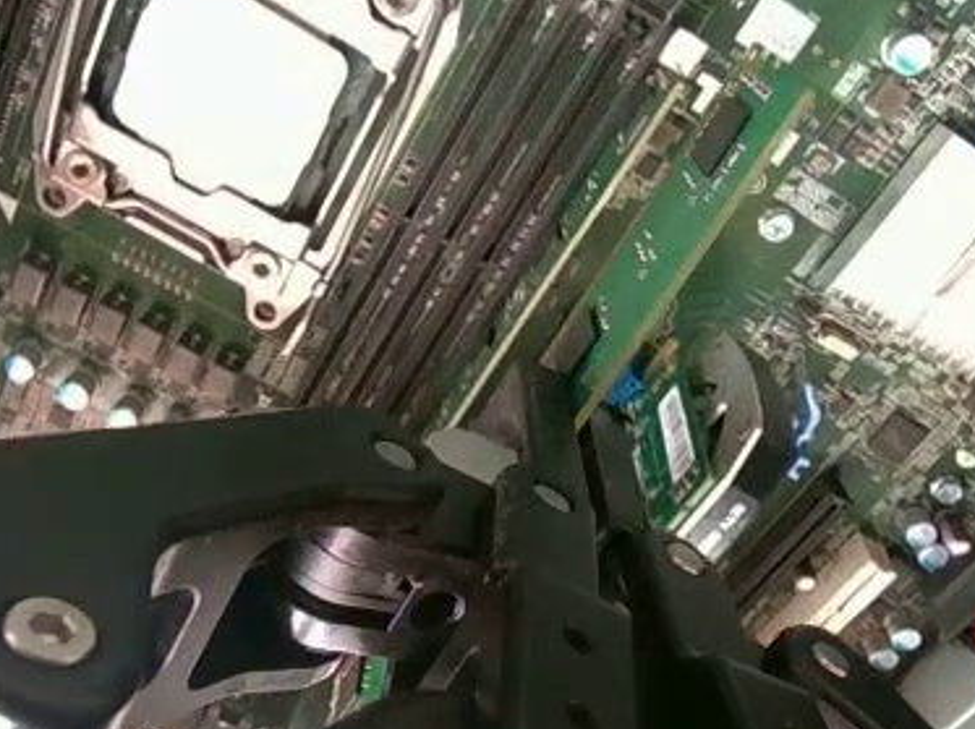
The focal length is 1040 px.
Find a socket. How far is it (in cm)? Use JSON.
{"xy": [228, 74], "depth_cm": 22.1}
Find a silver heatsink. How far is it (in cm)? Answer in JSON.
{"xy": [944, 241], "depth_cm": 22.6}
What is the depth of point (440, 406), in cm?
26.5
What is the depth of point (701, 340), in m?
0.255
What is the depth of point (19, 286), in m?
0.251
